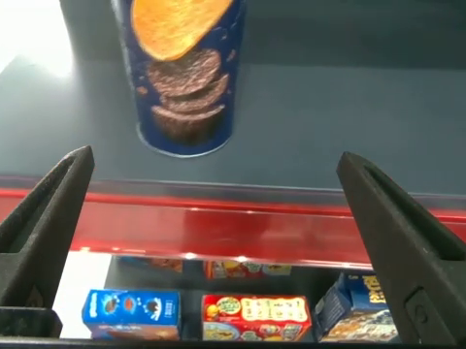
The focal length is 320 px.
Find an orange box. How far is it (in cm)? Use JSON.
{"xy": [241, 318], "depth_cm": 44.5}
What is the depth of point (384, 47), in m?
0.285
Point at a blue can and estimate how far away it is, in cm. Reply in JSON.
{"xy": [183, 85], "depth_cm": 16.7}
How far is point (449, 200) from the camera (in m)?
0.179
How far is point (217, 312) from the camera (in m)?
0.452
